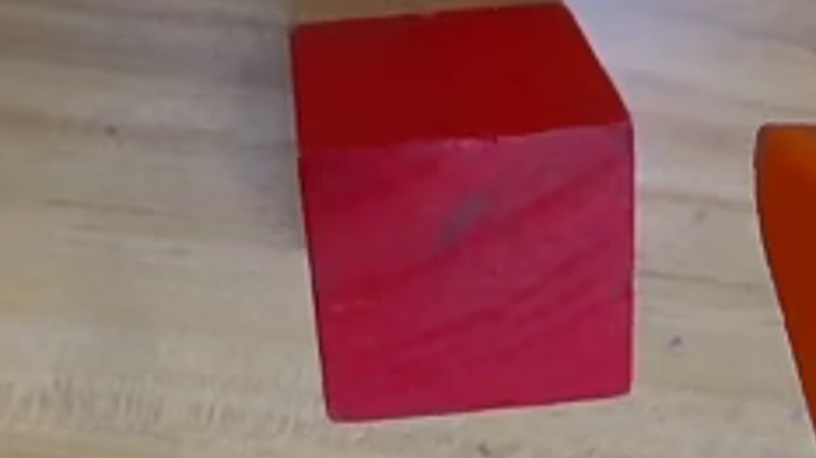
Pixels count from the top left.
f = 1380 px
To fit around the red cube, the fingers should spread 3.8 cm.
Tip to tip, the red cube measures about 5.5 cm.
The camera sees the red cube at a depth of 16.0 cm.
